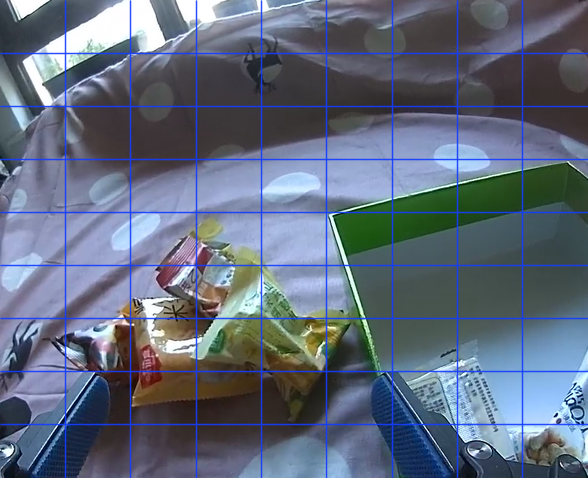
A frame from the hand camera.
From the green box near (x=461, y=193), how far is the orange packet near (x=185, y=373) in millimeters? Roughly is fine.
Approx. 208 mm
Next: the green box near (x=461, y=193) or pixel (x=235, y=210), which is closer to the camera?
The green box near (x=461, y=193)
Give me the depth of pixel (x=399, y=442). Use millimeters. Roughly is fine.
Approx. 89 mm
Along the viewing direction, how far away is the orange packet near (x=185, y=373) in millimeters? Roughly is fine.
Approx. 194 mm
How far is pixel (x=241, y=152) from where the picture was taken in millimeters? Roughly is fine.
Approx. 527 mm
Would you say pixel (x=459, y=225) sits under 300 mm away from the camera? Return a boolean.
True
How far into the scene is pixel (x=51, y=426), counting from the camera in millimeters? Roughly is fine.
Approx. 67 mm
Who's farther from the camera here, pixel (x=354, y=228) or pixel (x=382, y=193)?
Pixel (x=382, y=193)
